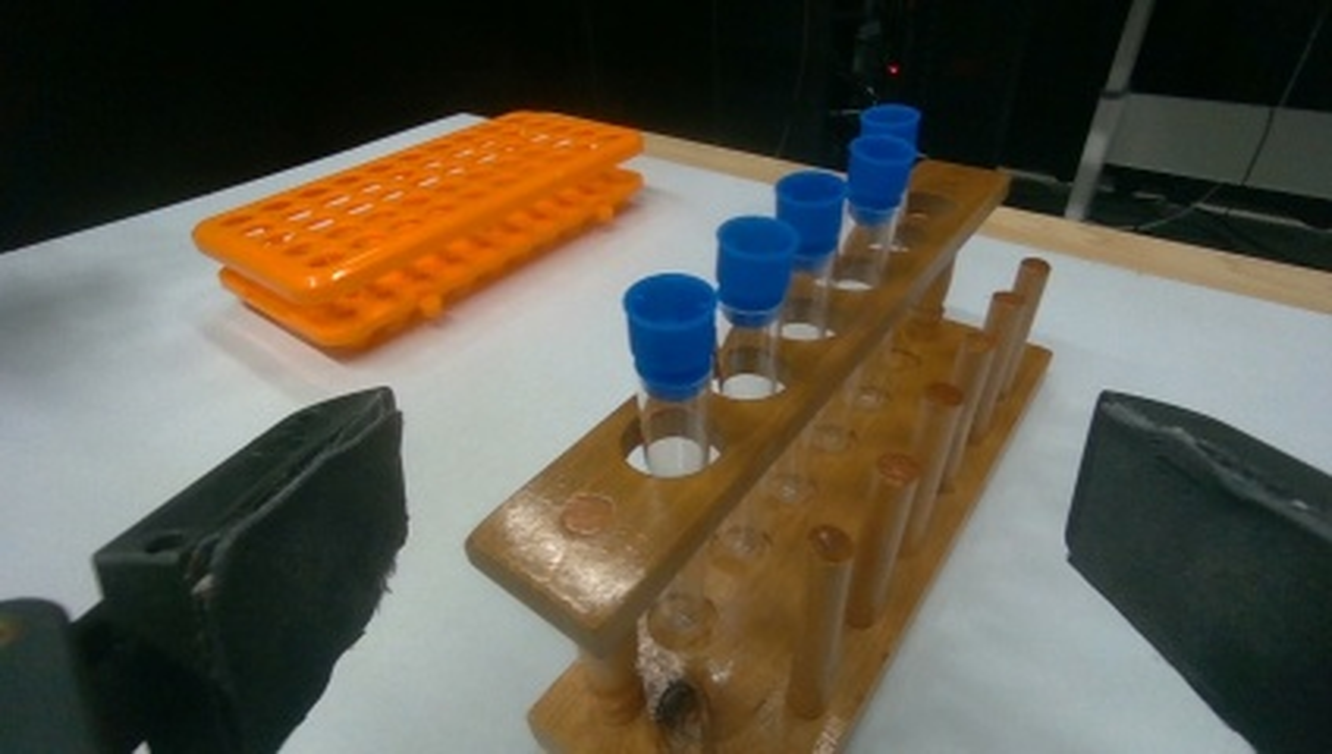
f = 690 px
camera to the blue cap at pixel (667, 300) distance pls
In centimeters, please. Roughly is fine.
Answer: I'd say 13 centimeters.
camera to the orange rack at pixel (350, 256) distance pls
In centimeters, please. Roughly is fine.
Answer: I'd say 32 centimeters.
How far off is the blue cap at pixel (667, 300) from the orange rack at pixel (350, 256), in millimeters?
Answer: Somewhere around 245 millimeters.
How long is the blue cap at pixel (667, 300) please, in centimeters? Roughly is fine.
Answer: Estimated 2 centimeters.
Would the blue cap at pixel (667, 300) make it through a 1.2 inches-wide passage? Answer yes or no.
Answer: yes
